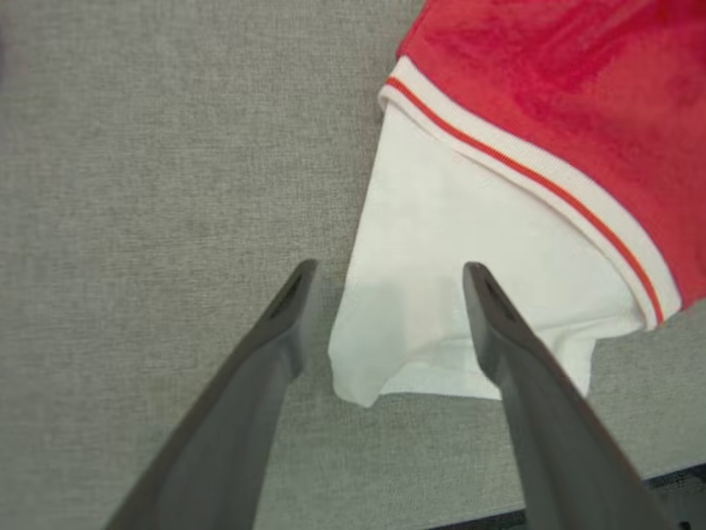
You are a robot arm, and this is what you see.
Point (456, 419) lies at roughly 15.7 centimeters from the camera.
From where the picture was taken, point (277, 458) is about 15.2 centimeters away.
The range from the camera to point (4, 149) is 14.2 centimeters.
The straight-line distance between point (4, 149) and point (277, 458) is 16.4 centimeters.
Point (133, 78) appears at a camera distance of 14.5 centimeters.
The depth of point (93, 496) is 14.7 centimeters.
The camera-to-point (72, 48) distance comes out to 14.5 centimeters.
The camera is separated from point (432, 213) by 14.3 centimeters.
